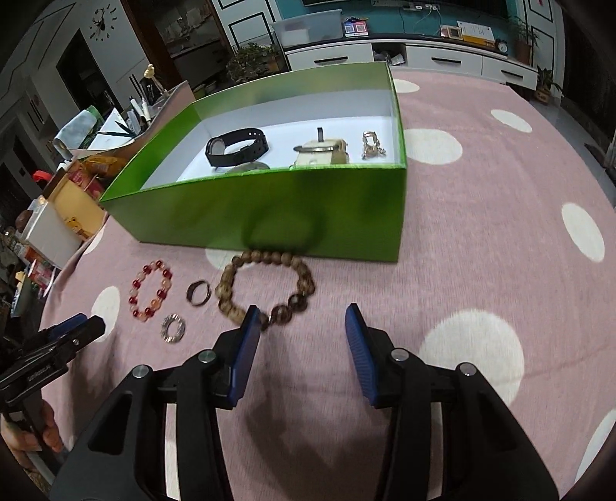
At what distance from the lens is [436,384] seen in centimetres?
6.4

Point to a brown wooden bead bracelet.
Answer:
[225, 287]

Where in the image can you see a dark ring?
(191, 290)

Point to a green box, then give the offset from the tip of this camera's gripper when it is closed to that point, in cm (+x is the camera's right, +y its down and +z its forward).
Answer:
(270, 204), offset (-1.9, -6.0, -0.8)

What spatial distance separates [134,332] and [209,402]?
6.36 inches

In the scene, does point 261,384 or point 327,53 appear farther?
point 327,53

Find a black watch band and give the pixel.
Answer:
[235,145]

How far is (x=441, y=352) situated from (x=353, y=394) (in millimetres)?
53

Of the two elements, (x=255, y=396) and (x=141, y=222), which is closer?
(x=255, y=396)

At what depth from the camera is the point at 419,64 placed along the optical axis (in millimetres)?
1121

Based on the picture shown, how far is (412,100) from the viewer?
0.26 m

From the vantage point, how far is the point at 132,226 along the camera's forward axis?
19.7 centimetres

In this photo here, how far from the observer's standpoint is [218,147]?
253 millimetres

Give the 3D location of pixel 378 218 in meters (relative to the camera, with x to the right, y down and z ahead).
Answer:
(0.035, -0.015, 0.110)

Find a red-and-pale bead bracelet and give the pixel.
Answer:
(166, 274)

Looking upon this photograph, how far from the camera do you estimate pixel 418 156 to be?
0.19 metres

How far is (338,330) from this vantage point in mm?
128

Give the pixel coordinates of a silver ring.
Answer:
(166, 326)

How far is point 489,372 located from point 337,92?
0.966 ft

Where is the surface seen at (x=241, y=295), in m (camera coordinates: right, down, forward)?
(-0.043, 0.031, 0.157)

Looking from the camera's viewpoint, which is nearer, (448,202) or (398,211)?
(398,211)

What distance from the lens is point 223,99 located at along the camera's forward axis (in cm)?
26.4

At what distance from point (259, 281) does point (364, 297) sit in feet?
0.23
